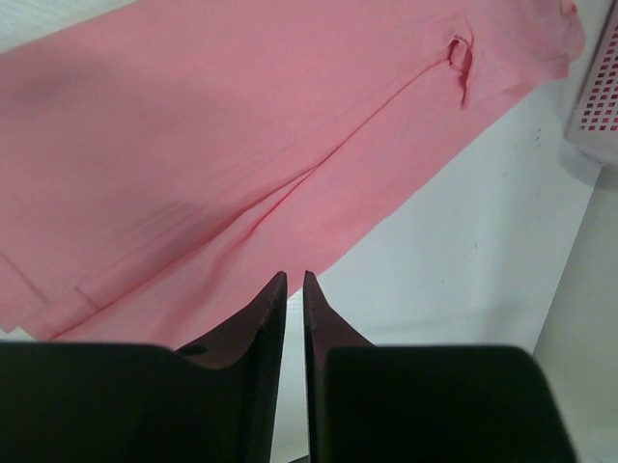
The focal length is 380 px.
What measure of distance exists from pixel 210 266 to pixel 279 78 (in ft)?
0.444

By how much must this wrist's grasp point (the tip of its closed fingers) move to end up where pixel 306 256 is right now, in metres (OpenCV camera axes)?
(0.004, 0.001, 0.161)

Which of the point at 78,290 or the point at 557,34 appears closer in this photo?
the point at 78,290

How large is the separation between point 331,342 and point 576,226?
0.783 metres

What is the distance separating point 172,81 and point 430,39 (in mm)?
230

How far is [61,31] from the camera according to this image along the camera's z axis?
0.586ft

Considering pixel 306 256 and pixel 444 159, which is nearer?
pixel 306 256

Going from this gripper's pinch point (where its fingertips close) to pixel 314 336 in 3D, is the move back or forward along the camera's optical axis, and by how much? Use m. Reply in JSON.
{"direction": "back", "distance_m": 0.064}

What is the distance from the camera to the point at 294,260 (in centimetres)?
30.4

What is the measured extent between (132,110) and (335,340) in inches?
7.26

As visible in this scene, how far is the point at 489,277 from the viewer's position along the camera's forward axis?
534 millimetres

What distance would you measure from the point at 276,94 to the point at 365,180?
11.2 cm

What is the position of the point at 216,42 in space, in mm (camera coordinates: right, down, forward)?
(-54, -114, 222)

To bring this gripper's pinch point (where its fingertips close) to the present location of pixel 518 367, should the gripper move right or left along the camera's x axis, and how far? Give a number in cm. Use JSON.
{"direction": "right", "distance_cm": 2.4}

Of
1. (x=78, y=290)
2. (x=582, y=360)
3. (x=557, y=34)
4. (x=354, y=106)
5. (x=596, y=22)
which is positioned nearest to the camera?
(x=78, y=290)

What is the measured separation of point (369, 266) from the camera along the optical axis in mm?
364

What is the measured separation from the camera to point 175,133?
0.223 metres

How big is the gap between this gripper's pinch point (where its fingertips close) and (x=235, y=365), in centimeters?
9.1

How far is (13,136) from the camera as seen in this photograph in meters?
0.179

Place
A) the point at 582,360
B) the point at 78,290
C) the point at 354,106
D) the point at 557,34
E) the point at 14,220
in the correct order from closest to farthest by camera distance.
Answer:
1. the point at 14,220
2. the point at 78,290
3. the point at 354,106
4. the point at 557,34
5. the point at 582,360

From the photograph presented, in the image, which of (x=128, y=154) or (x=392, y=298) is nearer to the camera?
(x=128, y=154)

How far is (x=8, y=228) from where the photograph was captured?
18.7 cm

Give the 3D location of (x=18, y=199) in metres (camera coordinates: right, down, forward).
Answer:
(-0.145, -0.018, 0.187)

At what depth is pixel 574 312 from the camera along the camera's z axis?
73.5cm

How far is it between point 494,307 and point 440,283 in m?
0.178

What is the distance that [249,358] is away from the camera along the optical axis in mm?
69

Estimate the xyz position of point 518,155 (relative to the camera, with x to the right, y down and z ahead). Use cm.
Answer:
(26.9, -10.2, 48.5)
